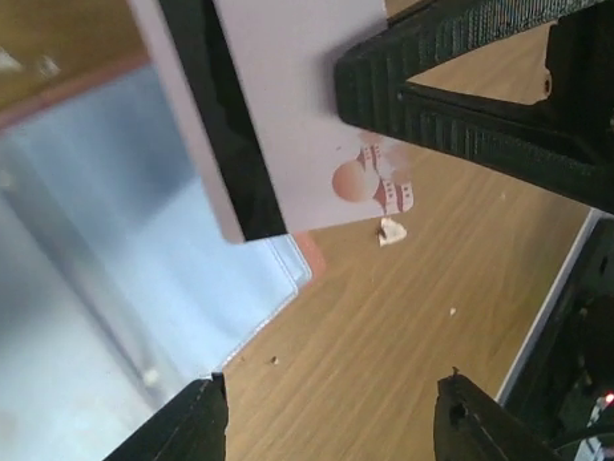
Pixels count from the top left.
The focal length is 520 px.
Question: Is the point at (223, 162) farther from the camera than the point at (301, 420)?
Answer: Nope.

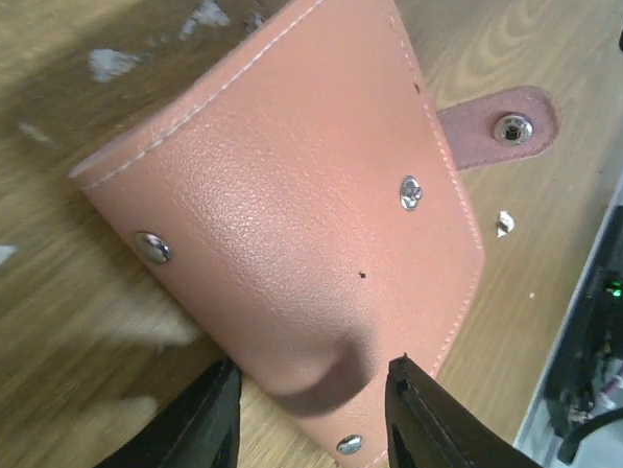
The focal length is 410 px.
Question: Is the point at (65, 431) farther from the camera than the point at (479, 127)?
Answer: Nope.

